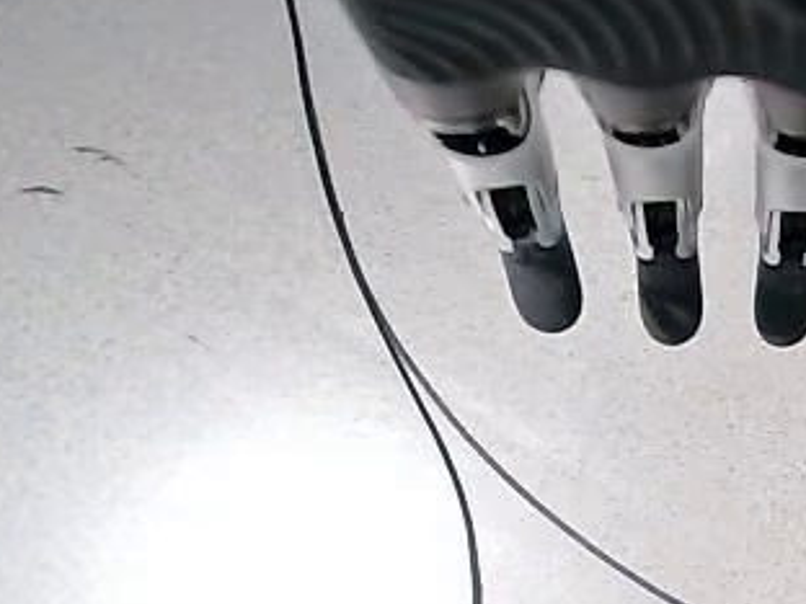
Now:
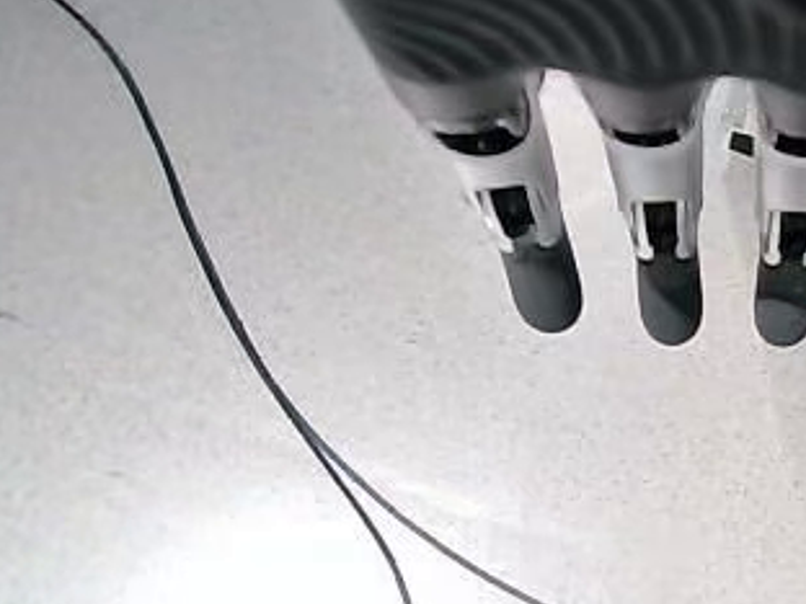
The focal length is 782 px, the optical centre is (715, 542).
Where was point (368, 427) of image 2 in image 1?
[446, 340]
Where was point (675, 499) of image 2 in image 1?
[733, 471]
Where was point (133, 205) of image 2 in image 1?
[257, 75]
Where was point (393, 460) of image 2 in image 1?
[465, 378]
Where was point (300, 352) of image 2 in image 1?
[394, 253]
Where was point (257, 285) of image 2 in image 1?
[364, 178]
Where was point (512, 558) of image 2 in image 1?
[563, 497]
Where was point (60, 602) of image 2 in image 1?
[117, 453]
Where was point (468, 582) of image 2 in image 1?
[516, 512]
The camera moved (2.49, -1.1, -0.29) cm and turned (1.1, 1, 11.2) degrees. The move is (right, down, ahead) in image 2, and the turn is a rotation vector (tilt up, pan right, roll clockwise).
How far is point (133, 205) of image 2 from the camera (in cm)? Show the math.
In image 1: (257, 75)
Lens distortion: too large to triangulate
Depth by eye ≈ 63.0 cm
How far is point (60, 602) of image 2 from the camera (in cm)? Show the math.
In image 1: (117, 453)
Lens distortion: too large to triangulate
Depth by eye ≈ 58.9 cm
